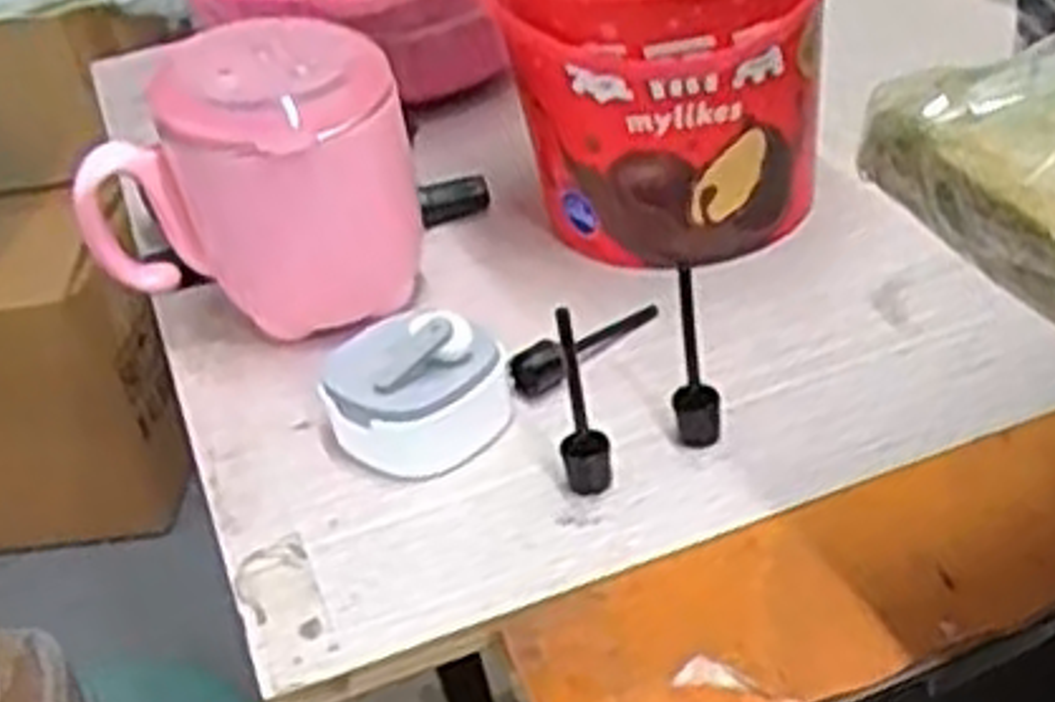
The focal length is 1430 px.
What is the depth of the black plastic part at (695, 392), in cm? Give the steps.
Opposite edges: (680, 266), (702, 450)
Real span ≈ 5.7 cm
Span in the image = √((702 − 680)² + (450 − 266)²) = 185 px
Depth = focal length × real span ÷ span in the image = 1430 × 5.7 ÷ 185 = 44.1 cm
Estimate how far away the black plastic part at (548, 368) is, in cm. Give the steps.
Opposite edges: (513, 386), (657, 306)
Real span ≈ 5.7 cm
Span in the image = √((657 − 513)² + (386 − 306)²) = 165 px
Depth = focal length × real span ÷ span in the image = 1430 × 5.7 ÷ 165 = 49.4 cm
